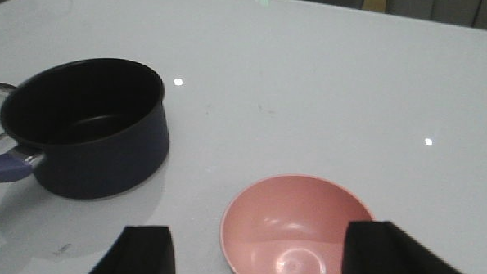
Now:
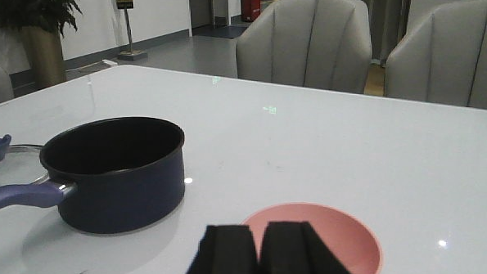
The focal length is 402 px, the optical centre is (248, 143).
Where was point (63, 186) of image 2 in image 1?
[30, 157]
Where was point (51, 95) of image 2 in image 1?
[15, 11]
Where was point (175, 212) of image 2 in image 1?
[161, 170]
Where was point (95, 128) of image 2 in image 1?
[63, 74]
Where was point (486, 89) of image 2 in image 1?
out of view
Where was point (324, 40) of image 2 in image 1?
out of view
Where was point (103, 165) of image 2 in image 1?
[78, 113]
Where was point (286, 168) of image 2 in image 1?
[278, 112]
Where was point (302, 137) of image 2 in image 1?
[296, 69]
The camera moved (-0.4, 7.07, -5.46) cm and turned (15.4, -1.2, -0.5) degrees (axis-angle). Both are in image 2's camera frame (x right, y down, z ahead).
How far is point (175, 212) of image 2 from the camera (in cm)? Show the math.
Same point in image 1: (161, 170)
Lens distortion: small
Corrected for the turn = (161, 170) rotated by (-15.4, 1.2, 0.5) degrees = (164, 282)
Parallax in y = 282 - 212 = 70 px
Pixels from centre = 282 - 143 = 139 px
Depth = (focal length × move down - pixels from centre × move ahead) / parallax = (402 × 7.07 - 139 × (-5.46)) / 70 = (2842.14 - (-758.94)) / 70 = 3601.08 / 70 = 51.4 cm
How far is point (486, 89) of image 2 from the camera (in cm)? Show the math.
Same point in image 1: out of view, so can't triangulate
Estimated depth ≈ 118.0 cm
